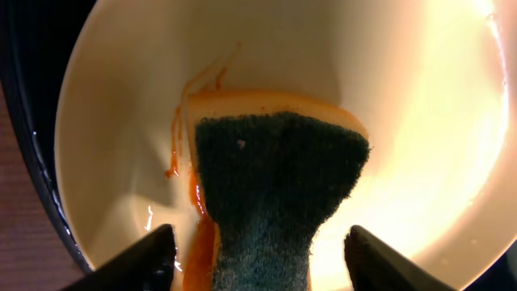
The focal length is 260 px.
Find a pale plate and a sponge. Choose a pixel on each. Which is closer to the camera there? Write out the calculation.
Pale plate: at (399, 60), depth: about 9.7 cm
Sponge: at (280, 149), depth: about 7.0 cm
Compare the depths: 7.0 < 9.7
Answer: sponge
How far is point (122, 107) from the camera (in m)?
0.082
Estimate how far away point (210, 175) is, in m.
0.067
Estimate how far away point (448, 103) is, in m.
0.106
